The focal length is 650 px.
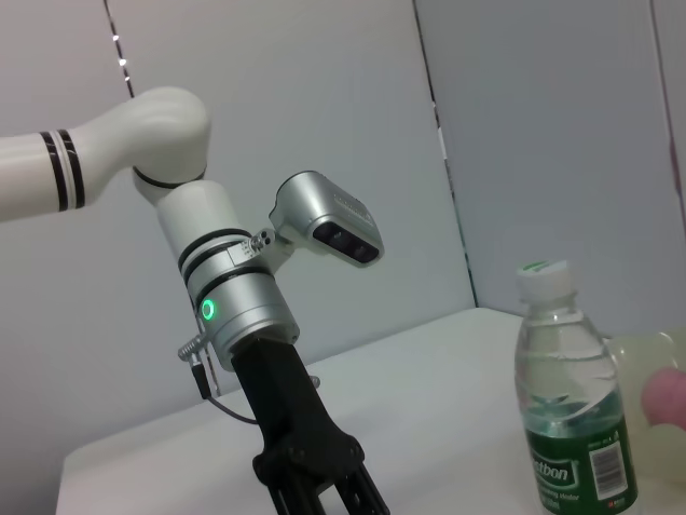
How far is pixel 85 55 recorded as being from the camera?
0.803 m

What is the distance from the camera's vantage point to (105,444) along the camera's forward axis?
2.609ft

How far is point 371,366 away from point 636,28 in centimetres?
48.1

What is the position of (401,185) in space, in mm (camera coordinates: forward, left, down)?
(946, -85, -105)

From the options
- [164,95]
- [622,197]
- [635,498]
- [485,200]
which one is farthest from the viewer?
[485,200]

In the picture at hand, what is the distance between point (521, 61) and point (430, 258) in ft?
1.064

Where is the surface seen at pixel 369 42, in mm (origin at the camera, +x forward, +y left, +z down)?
(912, -37, -299)

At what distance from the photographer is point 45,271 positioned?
0.809 metres

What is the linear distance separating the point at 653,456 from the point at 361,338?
526mm

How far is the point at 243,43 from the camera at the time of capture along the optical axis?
860 mm

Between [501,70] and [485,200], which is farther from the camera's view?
[485,200]

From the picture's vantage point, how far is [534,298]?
38.6 cm

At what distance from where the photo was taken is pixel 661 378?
0.502 m

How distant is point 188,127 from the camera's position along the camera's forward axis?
0.468m

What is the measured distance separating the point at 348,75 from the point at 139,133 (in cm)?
50.1

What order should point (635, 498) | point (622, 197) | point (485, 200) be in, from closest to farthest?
1. point (635, 498)
2. point (622, 197)
3. point (485, 200)

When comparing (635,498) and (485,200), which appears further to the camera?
(485,200)

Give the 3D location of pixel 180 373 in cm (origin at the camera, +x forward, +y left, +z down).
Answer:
(86.9, 21.5, 15.3)

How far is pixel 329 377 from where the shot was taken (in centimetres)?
83.8

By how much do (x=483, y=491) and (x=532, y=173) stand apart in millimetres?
420

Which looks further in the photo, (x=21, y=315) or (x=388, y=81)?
(x=388, y=81)

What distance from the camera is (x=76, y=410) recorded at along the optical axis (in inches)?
32.69

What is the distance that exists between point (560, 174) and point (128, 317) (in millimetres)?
557
